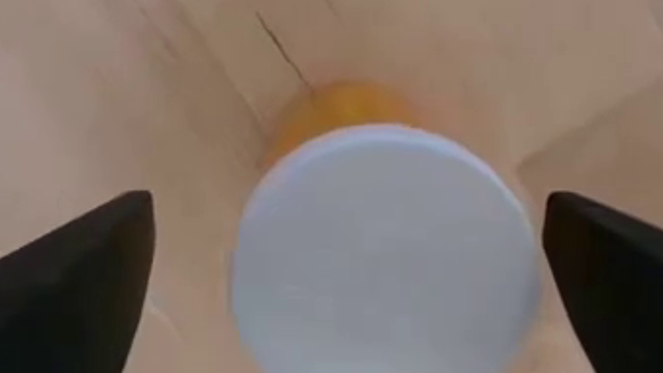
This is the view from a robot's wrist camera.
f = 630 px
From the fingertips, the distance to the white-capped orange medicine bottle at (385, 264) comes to 2.2 cm.
